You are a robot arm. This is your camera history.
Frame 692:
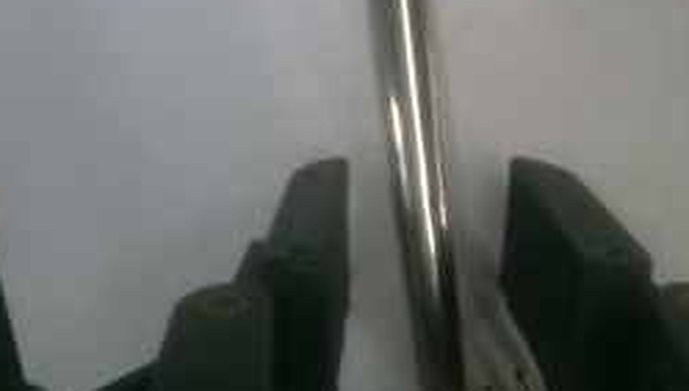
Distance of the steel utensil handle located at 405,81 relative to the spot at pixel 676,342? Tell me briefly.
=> About 70 mm apart.
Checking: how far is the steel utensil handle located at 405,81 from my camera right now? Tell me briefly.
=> Estimated at 114 mm.
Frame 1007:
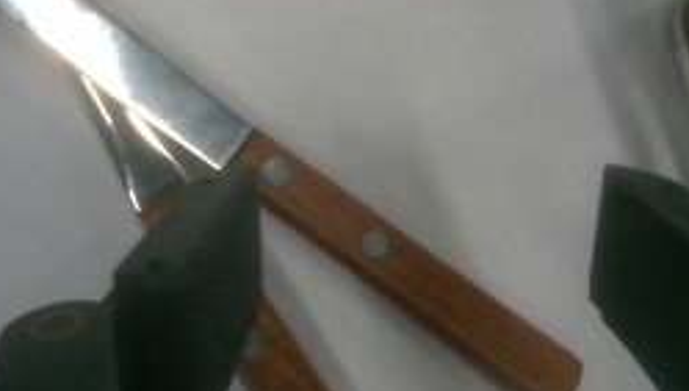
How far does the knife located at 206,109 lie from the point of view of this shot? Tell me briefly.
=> It's 133 mm away.
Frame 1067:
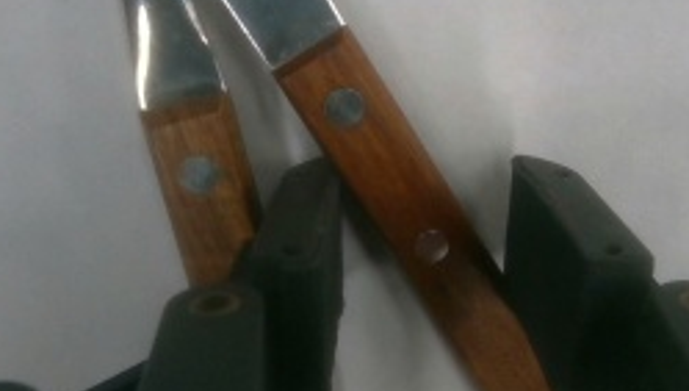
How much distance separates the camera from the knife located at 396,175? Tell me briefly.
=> Its depth is about 82 mm.
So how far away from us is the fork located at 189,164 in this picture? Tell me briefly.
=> The depth is 88 mm.
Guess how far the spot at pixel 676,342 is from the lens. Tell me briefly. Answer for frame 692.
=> 59 mm.
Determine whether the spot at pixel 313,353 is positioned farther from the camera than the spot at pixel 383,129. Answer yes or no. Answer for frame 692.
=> No.
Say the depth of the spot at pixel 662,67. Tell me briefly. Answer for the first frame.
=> 111 mm from the camera.
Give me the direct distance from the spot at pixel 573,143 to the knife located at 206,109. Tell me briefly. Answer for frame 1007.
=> Around 92 mm.
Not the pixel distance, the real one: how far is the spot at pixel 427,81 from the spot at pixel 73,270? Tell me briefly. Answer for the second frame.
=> Straight line: 94 mm.
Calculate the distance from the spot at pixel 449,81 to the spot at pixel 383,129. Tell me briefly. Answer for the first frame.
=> 16 mm
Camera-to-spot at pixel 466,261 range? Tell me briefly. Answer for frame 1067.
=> 87 mm or so.
